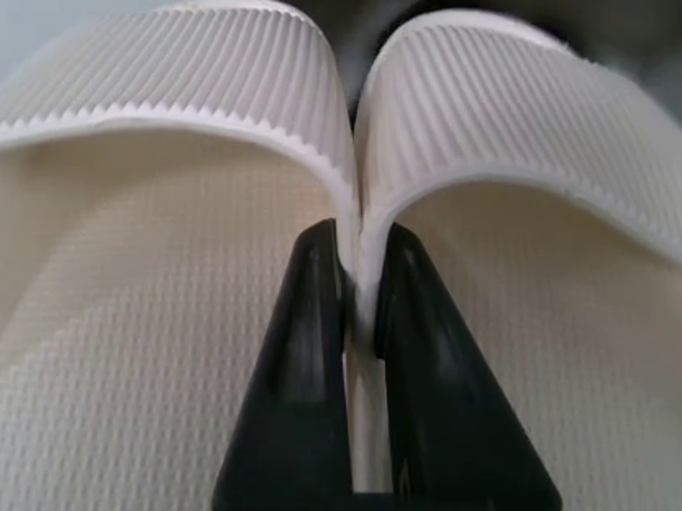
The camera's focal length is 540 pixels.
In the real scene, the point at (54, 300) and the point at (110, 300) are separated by 2 centimeters, point to point.
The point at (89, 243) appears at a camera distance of 20 centimeters.
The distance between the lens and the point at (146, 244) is 20 centimeters.
